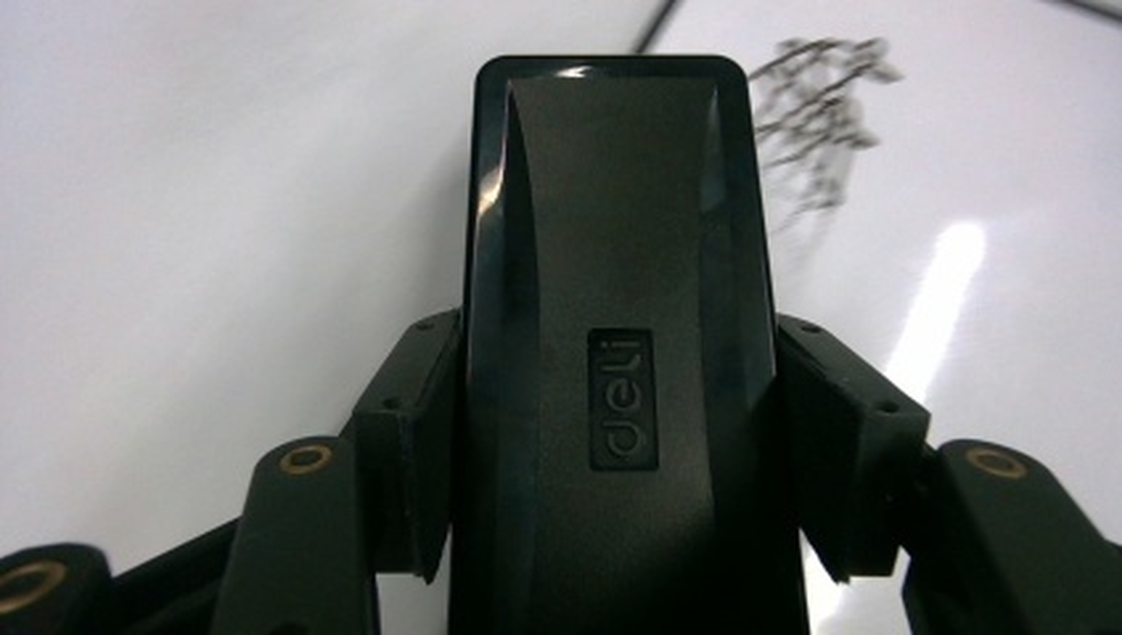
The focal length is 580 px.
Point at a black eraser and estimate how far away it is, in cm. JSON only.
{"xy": [615, 329], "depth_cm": 8.0}
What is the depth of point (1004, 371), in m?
0.115
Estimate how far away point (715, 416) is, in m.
0.076
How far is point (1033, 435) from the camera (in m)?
0.111
